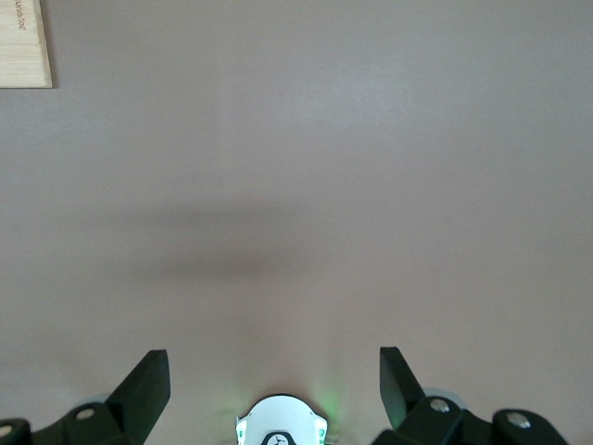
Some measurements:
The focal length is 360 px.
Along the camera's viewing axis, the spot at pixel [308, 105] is 60.8 centimeters out.
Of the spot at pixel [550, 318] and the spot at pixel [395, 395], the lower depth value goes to the spot at pixel [395, 395].
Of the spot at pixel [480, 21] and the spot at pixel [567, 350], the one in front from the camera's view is the spot at pixel [480, 21].
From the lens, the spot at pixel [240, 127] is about 61.7 centimeters away.
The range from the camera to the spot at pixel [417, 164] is 63.0 centimeters.
